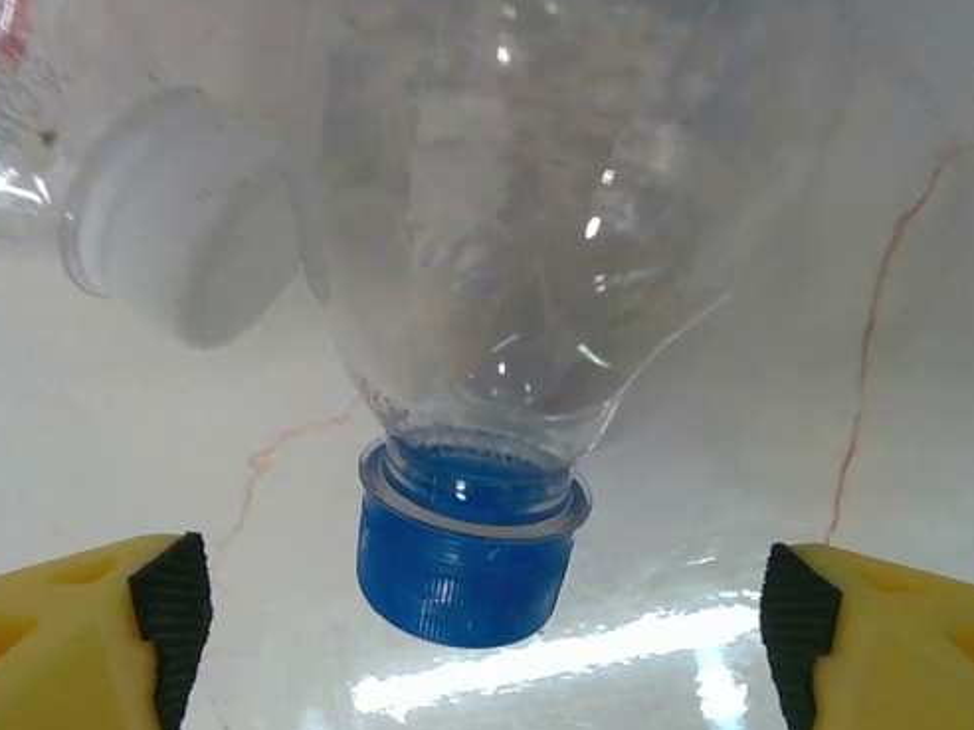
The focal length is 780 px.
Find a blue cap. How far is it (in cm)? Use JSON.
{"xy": [466, 558], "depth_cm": 9.7}
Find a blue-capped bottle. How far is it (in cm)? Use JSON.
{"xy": [541, 202], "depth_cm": 8.3}
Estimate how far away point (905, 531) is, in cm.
12.1
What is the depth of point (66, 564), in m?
0.081
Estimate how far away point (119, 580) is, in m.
0.076
